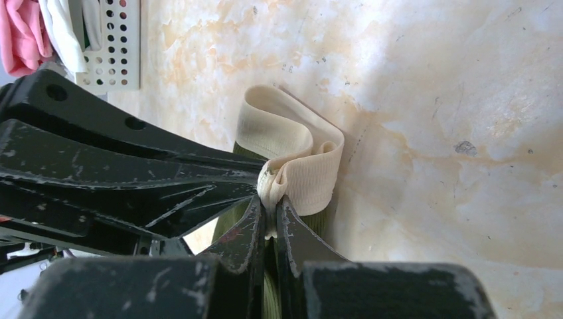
When you look at this picture and think about how far things are from the camera, which would you say is nearer, point x=244, y=78 or point x=334, y=149? Answer: point x=334, y=149
Camera distance of point x=57, y=141 in cm? Leave out the unit. Answer: 11.6
Can you tell me which is farther away, point x=137, y=38 or point x=80, y=130? Answer: point x=137, y=38
How far into the scene is point x=546, y=190, counting from the camera in cm? Leave out the unit. Answer: 10.2
